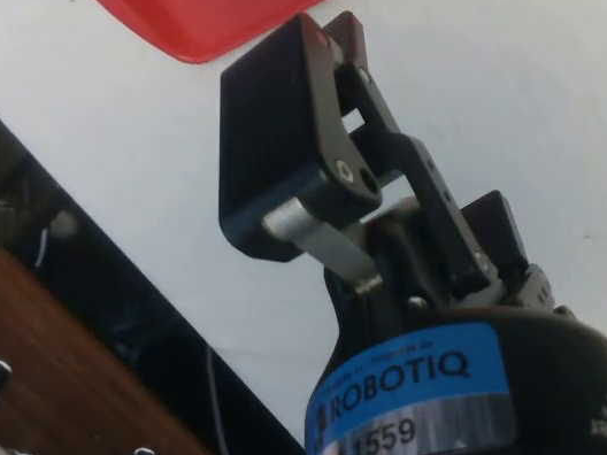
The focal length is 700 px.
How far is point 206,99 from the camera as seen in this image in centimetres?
62.3

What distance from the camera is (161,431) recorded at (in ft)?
3.53

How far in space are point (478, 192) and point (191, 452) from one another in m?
0.69

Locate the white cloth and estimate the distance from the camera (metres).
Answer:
(555, 70), 0.524 metres

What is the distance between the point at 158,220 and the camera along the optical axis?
0.73 metres

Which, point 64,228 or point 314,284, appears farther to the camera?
point 64,228

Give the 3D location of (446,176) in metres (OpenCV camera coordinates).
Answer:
(0.126, -0.045, 0.609)

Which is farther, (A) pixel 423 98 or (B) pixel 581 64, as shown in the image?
(A) pixel 423 98

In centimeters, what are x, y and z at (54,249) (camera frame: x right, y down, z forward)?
(-60.7, 5.5, 174.3)

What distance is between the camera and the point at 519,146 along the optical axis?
0.57 meters

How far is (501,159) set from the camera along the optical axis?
0.58 metres

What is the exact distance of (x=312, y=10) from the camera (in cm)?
54.5

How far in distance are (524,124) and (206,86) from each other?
272 mm

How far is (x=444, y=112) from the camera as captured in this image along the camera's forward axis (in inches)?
22.43

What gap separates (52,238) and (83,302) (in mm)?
224

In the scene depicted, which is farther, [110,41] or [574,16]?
[110,41]

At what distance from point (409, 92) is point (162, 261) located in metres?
0.35

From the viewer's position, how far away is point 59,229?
5.555ft
